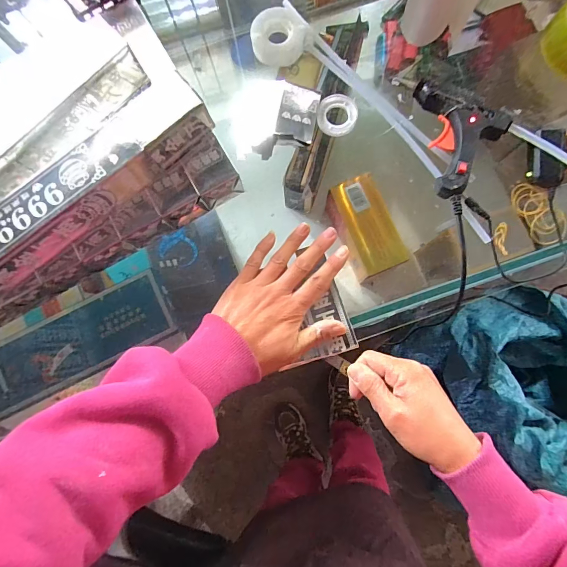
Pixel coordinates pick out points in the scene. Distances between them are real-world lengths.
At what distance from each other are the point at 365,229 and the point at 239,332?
273 millimetres

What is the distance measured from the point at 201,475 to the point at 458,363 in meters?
0.84

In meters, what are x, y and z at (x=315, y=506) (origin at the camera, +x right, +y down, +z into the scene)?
(0.053, 0.377, 0.590)

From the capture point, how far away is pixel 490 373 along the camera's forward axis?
827 mm

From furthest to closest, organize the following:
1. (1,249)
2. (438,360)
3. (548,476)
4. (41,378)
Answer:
(438,360)
(548,476)
(41,378)
(1,249)

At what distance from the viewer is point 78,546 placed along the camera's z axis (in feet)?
0.69

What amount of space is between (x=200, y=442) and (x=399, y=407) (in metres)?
0.16

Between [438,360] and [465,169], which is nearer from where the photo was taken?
[465,169]

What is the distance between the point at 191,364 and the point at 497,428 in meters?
0.86

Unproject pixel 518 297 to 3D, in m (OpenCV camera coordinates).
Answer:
(0.690, 0.040, 1.026)

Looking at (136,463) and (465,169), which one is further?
(465,169)

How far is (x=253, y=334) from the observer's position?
31.2 cm

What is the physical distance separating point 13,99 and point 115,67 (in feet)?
0.57

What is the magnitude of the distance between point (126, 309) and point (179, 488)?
86.7cm

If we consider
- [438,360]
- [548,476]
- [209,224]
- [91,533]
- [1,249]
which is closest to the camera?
[91,533]

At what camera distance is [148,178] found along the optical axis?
1.070 ft

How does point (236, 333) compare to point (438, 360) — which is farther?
point (438, 360)

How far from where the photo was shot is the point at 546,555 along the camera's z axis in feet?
0.77

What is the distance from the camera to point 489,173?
1.960 ft

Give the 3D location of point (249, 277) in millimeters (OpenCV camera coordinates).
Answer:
(-33, -6, 340)

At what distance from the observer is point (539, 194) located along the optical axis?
13.87 inches

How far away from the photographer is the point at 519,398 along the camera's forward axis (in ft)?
2.63

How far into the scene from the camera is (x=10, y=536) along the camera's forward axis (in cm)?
19.0
